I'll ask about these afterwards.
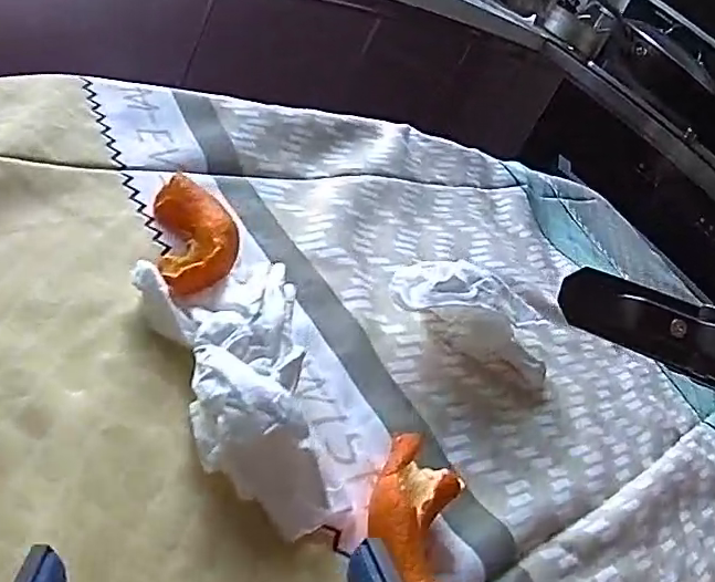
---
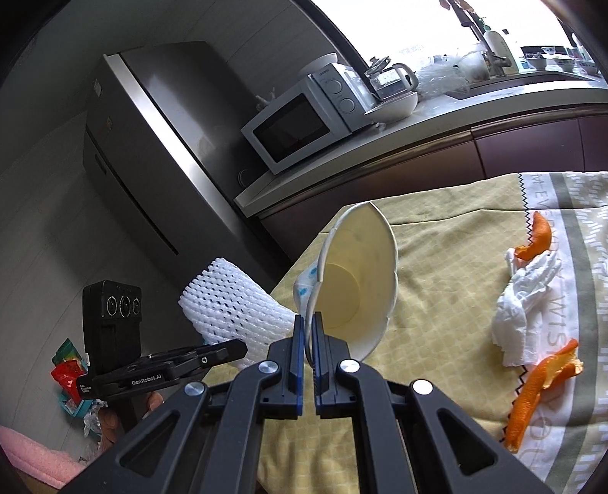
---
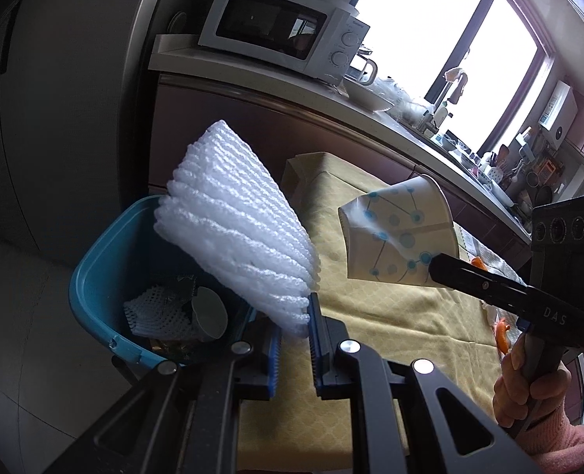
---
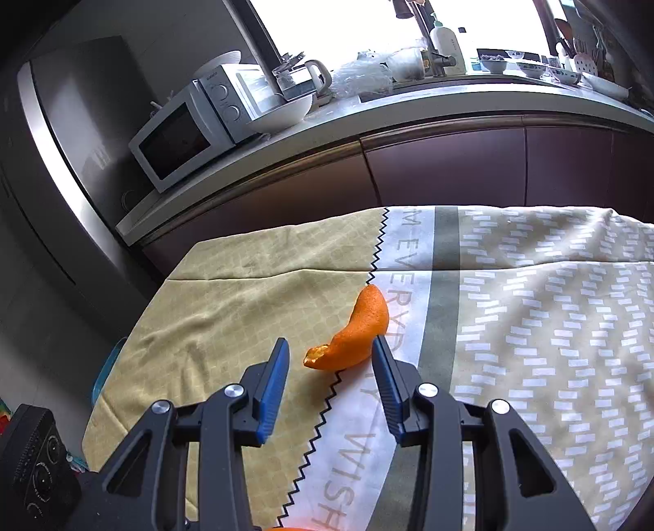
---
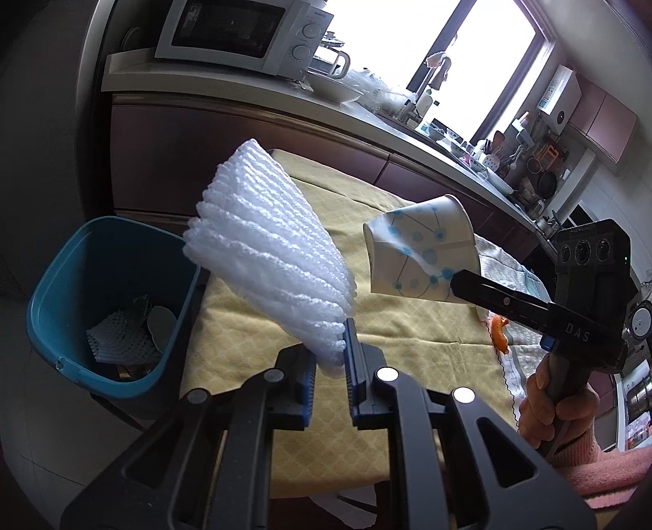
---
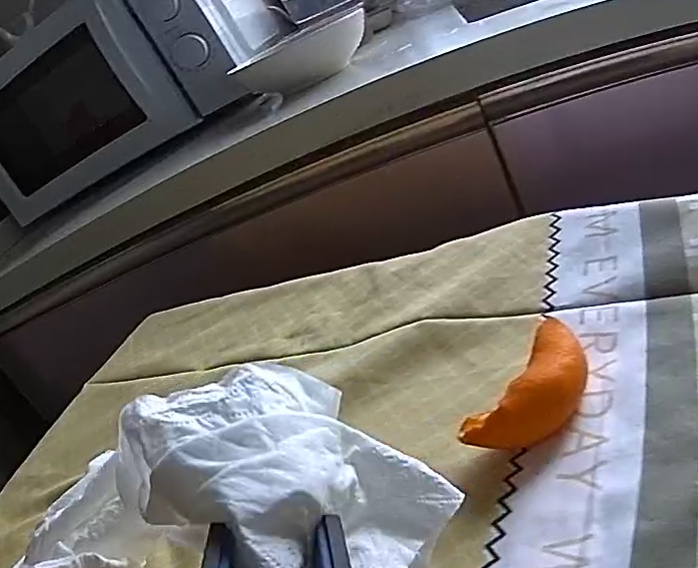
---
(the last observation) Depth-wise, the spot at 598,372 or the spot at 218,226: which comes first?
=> spot at 598,372
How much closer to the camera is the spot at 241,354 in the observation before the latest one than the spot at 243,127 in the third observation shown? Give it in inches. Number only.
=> 13.8
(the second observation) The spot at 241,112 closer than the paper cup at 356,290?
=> No.
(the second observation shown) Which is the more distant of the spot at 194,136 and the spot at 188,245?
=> spot at 188,245
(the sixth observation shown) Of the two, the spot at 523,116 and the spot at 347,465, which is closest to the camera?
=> spot at 347,465
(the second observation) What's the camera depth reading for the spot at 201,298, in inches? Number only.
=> 8.3
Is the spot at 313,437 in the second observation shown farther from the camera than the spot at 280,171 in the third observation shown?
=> No.
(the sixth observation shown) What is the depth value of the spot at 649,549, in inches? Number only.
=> 6.5
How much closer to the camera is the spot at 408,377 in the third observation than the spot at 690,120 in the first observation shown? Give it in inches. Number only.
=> 54.4
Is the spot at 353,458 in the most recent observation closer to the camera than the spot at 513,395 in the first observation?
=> Yes.
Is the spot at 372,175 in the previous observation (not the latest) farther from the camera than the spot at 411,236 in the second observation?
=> Yes.
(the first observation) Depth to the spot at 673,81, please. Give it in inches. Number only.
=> 56.2
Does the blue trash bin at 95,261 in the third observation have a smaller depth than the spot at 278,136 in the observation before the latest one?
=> Yes.
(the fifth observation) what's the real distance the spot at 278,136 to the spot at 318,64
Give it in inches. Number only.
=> 22.9
